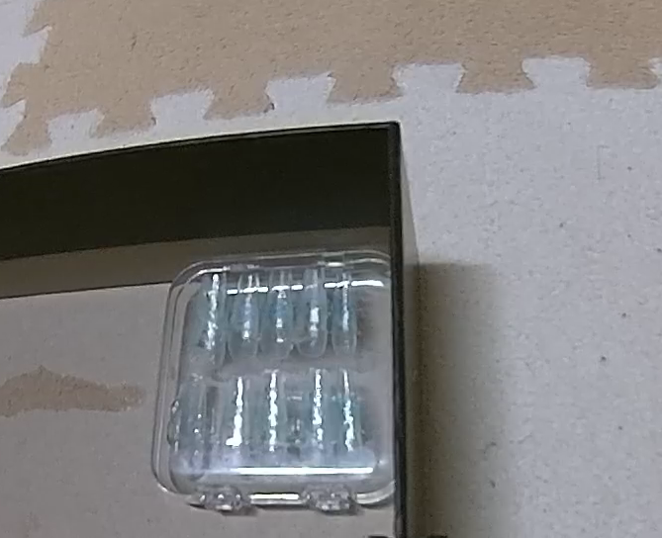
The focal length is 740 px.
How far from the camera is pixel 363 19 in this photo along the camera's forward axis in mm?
284

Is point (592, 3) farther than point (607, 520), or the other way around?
point (592, 3)

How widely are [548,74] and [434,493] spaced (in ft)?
0.51

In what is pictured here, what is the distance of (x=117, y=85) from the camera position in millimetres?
293

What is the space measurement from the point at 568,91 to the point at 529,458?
13.4 cm

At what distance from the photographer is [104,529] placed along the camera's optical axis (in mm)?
203

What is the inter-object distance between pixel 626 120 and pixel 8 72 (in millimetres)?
268

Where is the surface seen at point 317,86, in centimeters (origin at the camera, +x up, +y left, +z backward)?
(6.9, 0.6, -27.1)

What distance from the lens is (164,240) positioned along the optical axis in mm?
216

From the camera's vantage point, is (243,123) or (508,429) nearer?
(508,429)

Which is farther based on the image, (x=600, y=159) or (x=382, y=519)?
(x=600, y=159)

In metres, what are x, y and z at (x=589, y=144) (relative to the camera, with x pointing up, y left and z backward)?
(0.044, -0.087, -0.238)

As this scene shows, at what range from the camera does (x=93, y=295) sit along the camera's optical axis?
0.24 meters

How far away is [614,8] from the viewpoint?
268mm

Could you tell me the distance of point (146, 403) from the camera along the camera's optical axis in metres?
0.22

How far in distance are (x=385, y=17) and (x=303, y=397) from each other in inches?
6.43

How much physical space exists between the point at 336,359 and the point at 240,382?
0.03 m

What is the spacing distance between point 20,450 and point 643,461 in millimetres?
193

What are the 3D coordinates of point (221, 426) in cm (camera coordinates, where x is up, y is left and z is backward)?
(-4.2, 3.0, -19.7)

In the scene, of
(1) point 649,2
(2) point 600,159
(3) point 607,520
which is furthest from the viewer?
(1) point 649,2

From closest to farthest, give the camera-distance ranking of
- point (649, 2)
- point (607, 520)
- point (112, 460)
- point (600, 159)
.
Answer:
point (607, 520) → point (112, 460) → point (600, 159) → point (649, 2)

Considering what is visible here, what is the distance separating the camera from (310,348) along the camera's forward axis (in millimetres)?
202

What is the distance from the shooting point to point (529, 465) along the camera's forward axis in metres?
0.19
